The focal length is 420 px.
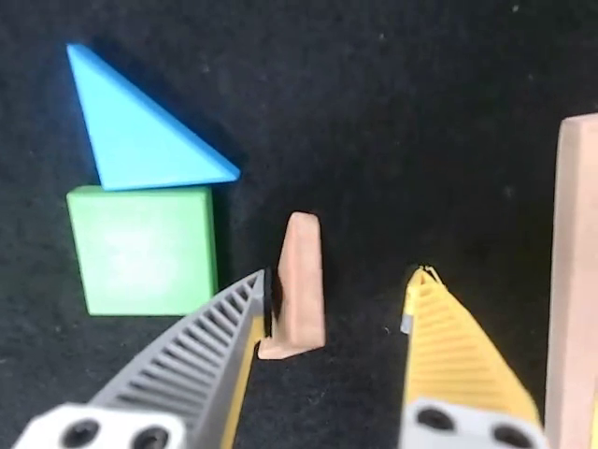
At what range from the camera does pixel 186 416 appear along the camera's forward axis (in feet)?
0.252

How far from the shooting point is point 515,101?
10.3 cm

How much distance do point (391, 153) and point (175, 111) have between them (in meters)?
0.055

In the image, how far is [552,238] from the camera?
0.115 meters

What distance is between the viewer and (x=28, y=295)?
12.4 centimetres

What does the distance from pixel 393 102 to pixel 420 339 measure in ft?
0.185

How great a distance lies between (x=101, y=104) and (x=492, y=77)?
0.092 m

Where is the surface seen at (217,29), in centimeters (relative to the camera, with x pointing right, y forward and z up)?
(-1.7, 9.9, 4.4)

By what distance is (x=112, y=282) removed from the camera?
112mm

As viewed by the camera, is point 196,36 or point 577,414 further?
point 577,414

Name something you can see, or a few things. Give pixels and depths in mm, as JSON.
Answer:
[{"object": "square wooden tray", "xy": [577, 280], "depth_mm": 113}]

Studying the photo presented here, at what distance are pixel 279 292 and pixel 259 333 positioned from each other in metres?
0.013

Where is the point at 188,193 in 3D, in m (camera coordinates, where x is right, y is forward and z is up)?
(-0.025, 0.104, 0.006)

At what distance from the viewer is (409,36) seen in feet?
0.326

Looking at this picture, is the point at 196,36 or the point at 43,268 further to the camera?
the point at 43,268

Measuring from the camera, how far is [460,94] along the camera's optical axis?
0.103m

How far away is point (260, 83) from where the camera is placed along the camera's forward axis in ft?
0.339
